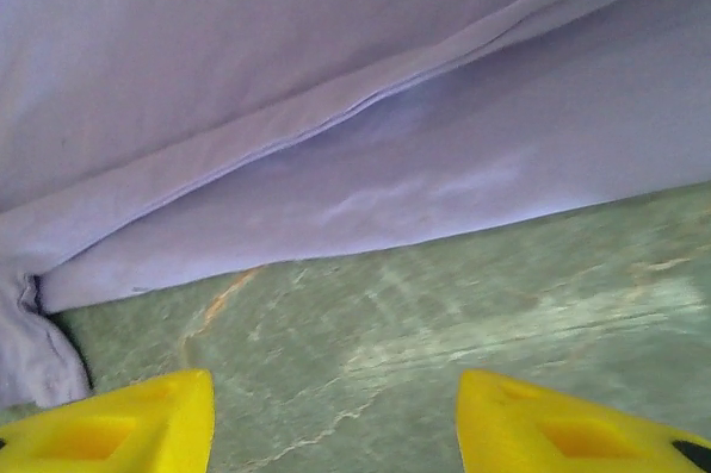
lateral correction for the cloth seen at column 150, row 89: Left
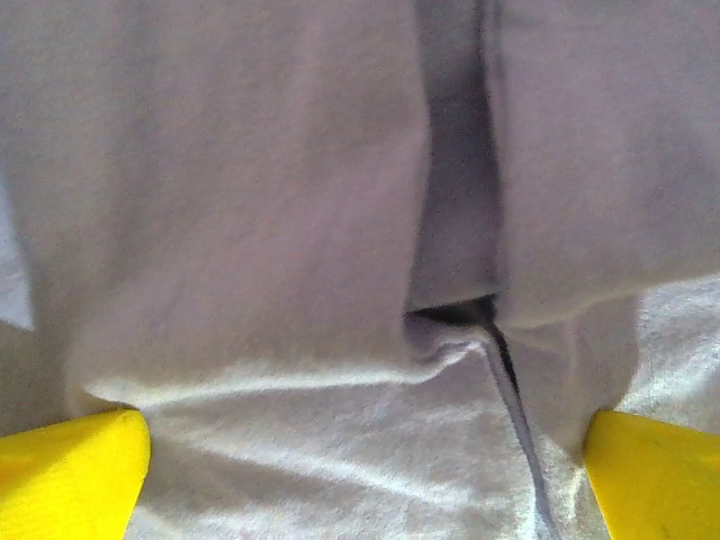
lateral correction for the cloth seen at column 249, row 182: Left
